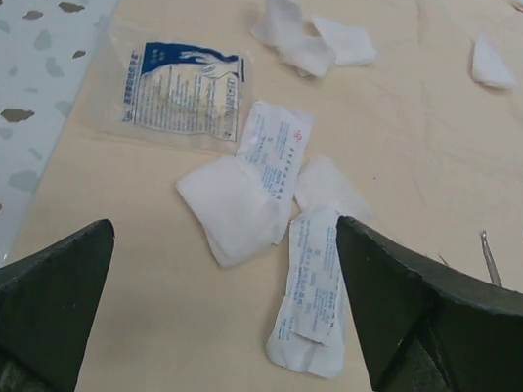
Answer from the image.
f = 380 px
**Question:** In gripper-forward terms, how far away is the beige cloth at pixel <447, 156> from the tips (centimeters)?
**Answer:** Around 16.1 cm to go.

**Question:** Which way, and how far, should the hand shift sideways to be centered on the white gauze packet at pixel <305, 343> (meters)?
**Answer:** Looks like 0.046 m right.

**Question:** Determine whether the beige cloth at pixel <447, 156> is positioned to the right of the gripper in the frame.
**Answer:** yes

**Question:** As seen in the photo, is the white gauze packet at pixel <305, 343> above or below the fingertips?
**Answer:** In the photo, the white gauze packet at pixel <305, 343> is below the fingertips.

